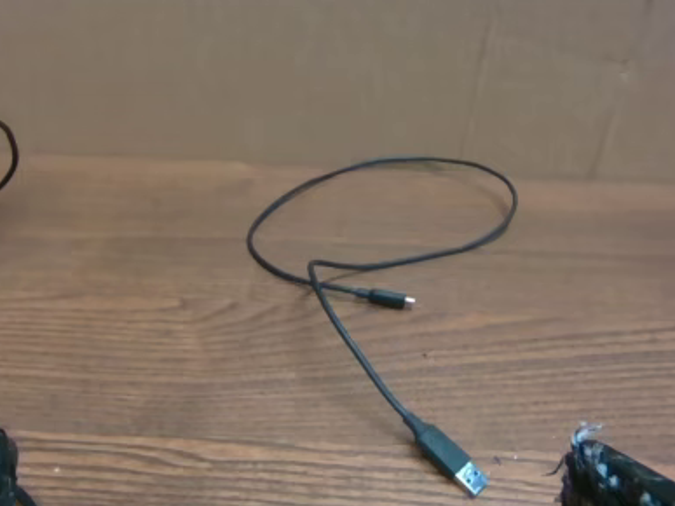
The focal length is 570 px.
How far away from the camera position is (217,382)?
12.85 inches

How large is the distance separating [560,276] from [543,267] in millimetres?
15

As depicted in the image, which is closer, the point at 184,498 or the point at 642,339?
the point at 184,498

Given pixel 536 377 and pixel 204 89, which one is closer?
pixel 536 377

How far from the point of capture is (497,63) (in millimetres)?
574

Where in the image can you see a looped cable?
[367, 360]

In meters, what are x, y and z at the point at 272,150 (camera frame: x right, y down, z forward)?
(-0.070, -0.109, 0.608)

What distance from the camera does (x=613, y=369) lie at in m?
0.367

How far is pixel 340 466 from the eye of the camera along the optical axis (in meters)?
0.285

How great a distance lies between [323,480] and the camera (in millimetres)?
277

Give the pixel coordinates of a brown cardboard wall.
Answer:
(435,35)

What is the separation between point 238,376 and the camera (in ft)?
1.094

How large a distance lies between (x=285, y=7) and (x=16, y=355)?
389mm

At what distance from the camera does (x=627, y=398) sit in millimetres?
344

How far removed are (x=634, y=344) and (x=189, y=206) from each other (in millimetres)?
369

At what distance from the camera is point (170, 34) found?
545 mm

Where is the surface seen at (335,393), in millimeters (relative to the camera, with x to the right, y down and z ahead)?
(-2, 81, 328)

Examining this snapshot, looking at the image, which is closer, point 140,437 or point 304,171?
point 140,437

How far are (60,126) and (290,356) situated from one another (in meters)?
0.407
